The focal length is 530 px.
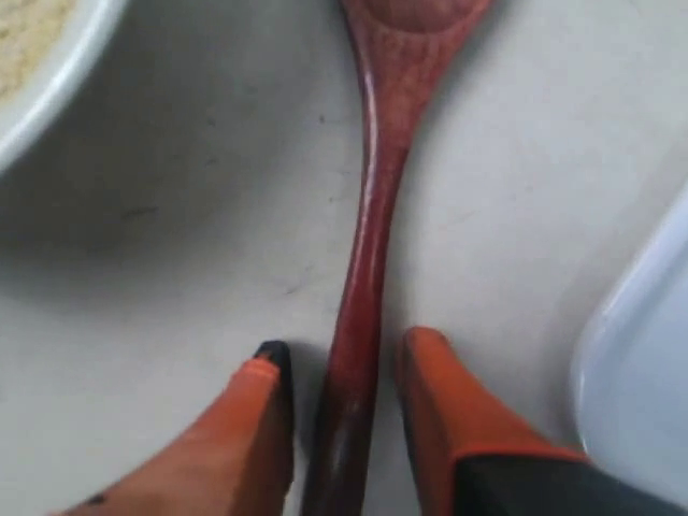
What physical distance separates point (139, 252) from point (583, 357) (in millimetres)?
109

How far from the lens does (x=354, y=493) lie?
122 mm

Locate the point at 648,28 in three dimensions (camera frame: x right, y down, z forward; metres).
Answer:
(0.073, -0.049, 0.127)

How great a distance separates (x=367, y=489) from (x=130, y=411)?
62 millimetres

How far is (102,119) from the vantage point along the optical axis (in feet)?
0.391

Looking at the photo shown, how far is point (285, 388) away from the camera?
10.4 centimetres

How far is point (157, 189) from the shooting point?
4.81 inches

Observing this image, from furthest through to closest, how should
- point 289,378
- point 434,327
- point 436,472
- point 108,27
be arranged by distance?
point 434,327 → point 289,378 → point 436,472 → point 108,27

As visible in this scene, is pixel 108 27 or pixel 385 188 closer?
pixel 108 27

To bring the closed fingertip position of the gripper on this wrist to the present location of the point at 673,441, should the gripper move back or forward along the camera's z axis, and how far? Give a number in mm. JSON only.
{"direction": "forward", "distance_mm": 20}

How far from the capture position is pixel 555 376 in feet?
0.448

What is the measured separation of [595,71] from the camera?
127 millimetres

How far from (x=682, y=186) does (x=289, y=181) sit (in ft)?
0.313

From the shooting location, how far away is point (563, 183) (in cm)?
13.0

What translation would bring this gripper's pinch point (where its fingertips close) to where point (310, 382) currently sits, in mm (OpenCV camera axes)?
(-10, 2, 11)

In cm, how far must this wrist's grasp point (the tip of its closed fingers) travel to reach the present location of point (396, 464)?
3.2

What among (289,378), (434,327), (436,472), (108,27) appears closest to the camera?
(108,27)

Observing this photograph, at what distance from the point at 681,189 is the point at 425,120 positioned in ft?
0.211

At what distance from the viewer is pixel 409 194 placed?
0.127 meters

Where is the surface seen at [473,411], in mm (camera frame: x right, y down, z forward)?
(20, 27, 83)

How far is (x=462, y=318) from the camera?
13.3 cm

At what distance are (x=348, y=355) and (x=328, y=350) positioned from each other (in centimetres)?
1.5

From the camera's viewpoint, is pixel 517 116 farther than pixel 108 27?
Yes

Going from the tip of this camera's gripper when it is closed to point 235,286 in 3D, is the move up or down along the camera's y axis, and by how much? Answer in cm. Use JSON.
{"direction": "up", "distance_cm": 2.2}

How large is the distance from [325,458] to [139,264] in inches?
2.42

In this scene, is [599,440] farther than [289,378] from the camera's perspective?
Yes

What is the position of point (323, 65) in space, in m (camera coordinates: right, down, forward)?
(-0.005, -0.039, 0.122)
